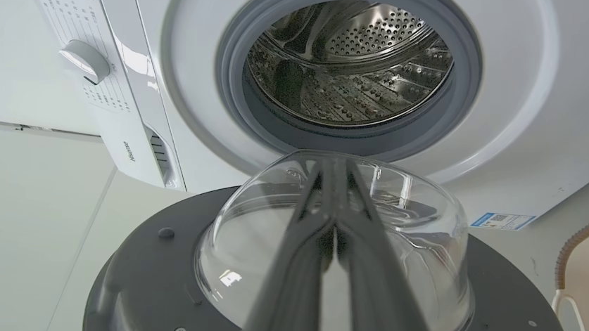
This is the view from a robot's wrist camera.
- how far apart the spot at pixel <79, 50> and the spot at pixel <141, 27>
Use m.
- 0.093m
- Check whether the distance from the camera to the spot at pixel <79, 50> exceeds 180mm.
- yes
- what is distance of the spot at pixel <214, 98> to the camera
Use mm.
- 491mm
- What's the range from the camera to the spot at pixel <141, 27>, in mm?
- 387mm
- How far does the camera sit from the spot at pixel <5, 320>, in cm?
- 119.1cm
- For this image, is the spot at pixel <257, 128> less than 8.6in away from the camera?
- no
